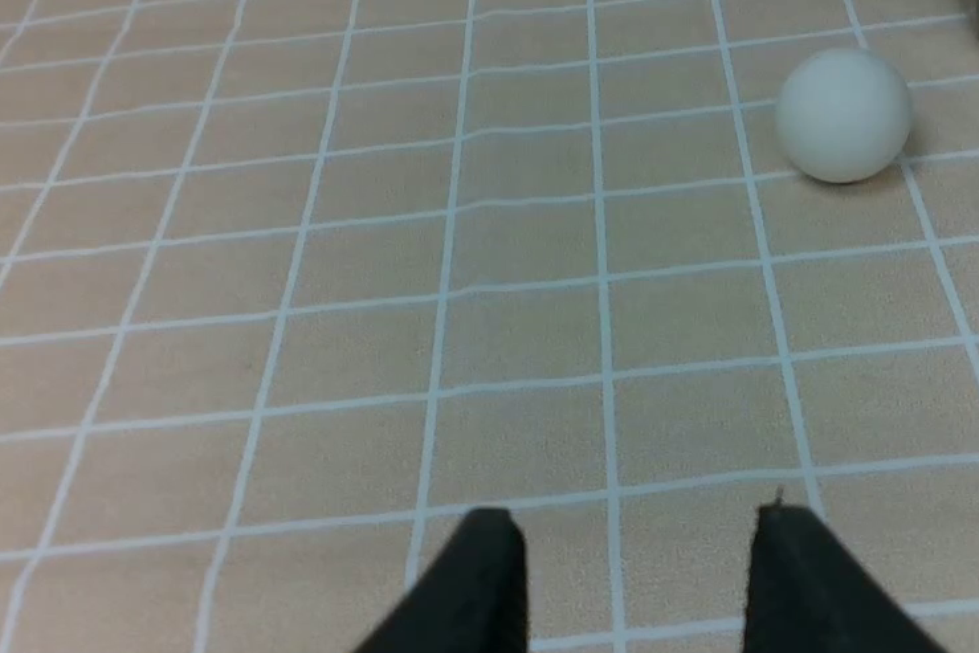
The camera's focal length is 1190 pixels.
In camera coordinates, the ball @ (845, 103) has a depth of 35 centimeters.
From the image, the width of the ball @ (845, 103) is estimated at 4 centimeters.
